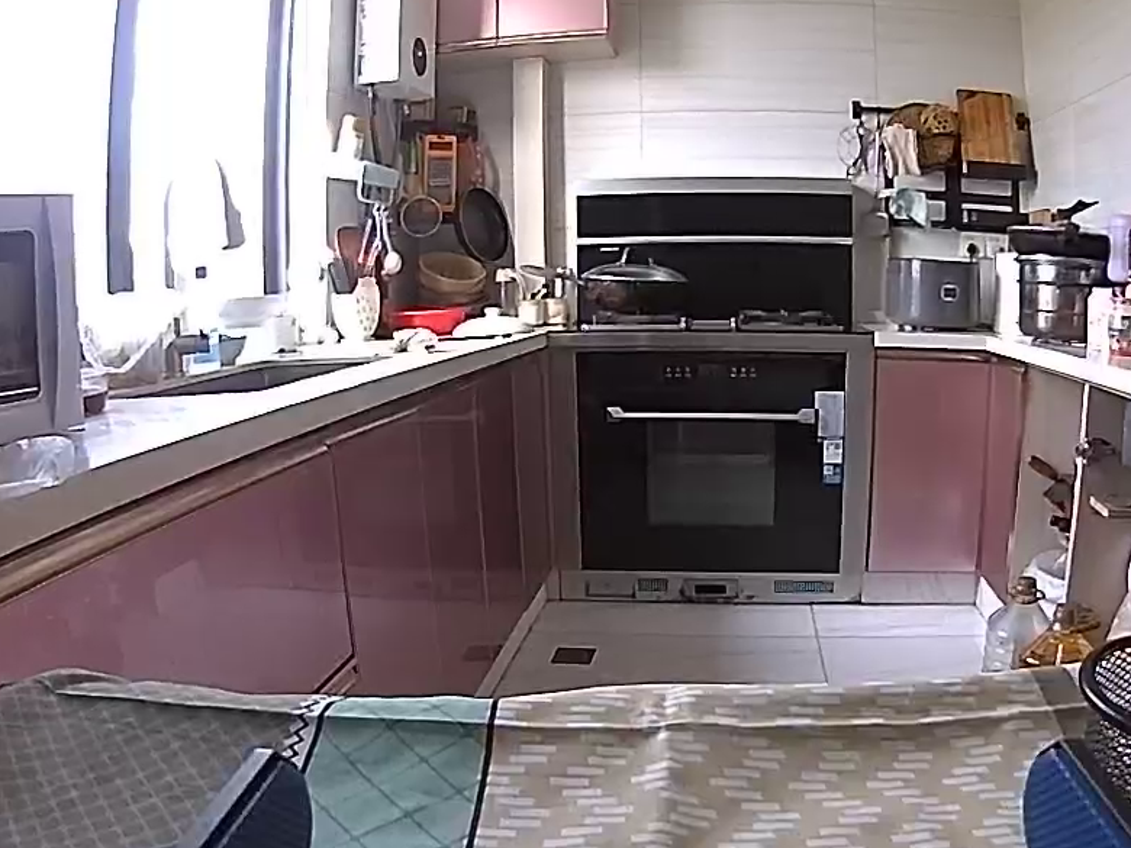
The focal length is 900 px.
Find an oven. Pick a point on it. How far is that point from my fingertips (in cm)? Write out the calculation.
Where the fingertips would meet: pixel (663, 734), depth ≈ 13.1 cm
Oven: pixel (719, 448), depth ≈ 247.4 cm
Ahead = object depth − fingertip depth = 247.4 − 13.1 = 234.3 cm
Right of the fingertips ≈ 15.3 cm
Down from the fingertips ≈ -18.1 cm
Distance = √(ahead² + right² + down²) = √(234.3² + 15.3² + (-18.1)²) = 235.5 cm
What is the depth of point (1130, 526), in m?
1.630
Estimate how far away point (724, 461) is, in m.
2.482
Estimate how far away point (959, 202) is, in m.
2.725
